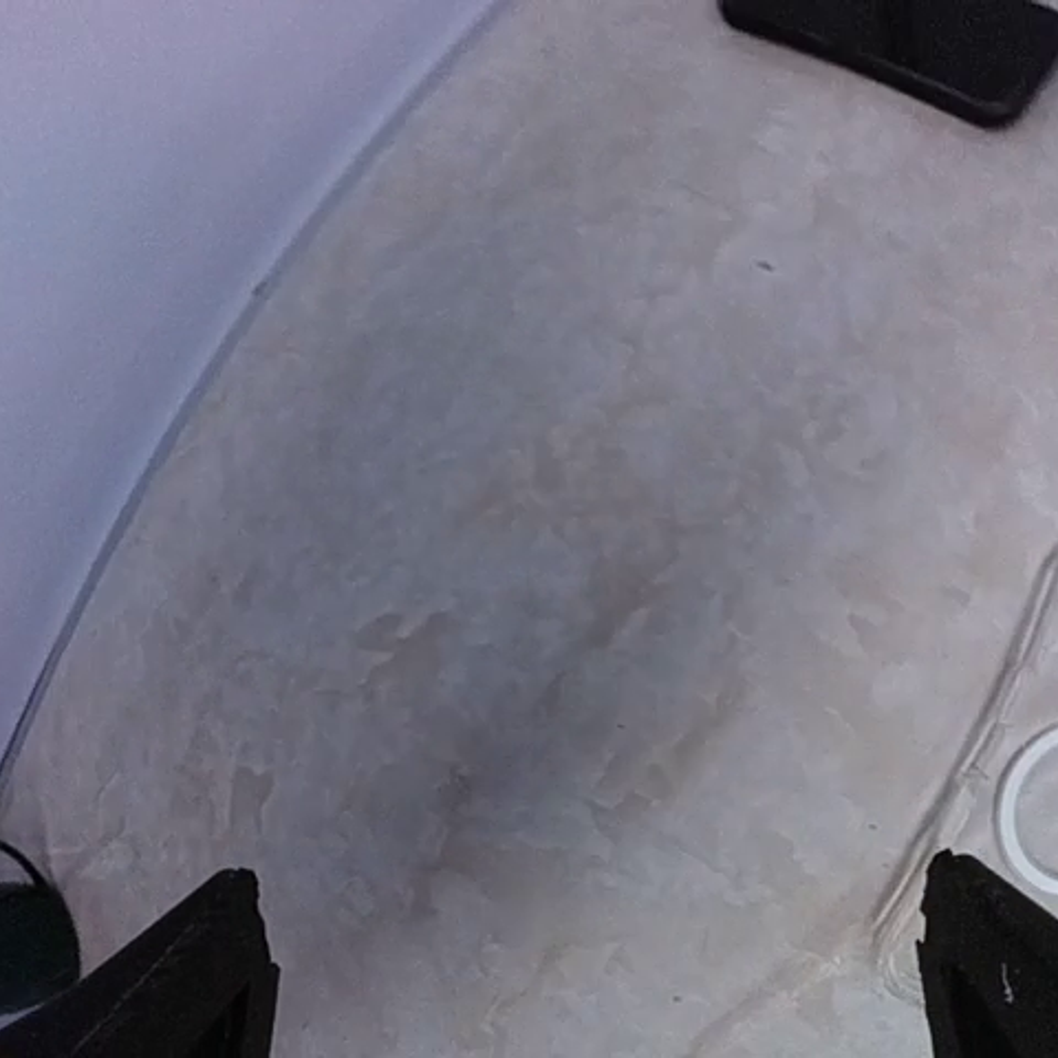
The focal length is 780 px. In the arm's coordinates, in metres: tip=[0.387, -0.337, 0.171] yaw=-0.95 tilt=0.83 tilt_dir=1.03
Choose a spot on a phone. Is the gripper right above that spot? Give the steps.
Phone: pixel (970, 56)
Spot straight below the gripper: (792, 813)
Error right in the image ~ 0.113 m
Error up in the image ~ 0.272 m
Image right, in the arm's axes = (cos(yaw), sin(yaw)) = (cos(-0.95), sin(-0.95)) = (0.582, -0.813)
Image up, in the arm's axes = (-sin(yaw), cos(yaw)) = (0.813, 0.582)
Move = error right * image right + error up * image up = 0.113 * (0.582, -0.813) + 0.272 * (0.813, 0.582) = (0.287, 0.066) m
New position = tip + move = (0.387, -0.337) + (0.287, 0.066) = (0.674, -0.271) m
Distance to move = sqrt(0.287**2 + 0.066**2) = 0.294 m
Lined up (within 0.02 m)? 0.294 >= 0.02, so no
